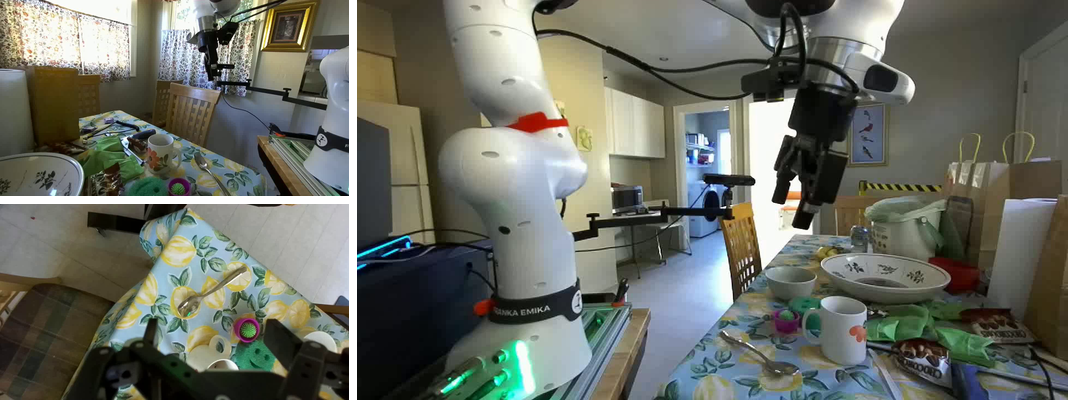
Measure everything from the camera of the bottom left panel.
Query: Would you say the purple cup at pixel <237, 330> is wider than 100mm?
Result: No.
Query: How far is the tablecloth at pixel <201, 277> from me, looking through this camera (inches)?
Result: 18.6in.
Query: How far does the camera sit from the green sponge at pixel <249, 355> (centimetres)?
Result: 48.1cm.
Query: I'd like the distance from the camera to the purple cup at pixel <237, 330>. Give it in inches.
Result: 19.0in.
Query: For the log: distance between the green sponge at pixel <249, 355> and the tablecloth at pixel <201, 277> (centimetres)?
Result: 22.0cm.
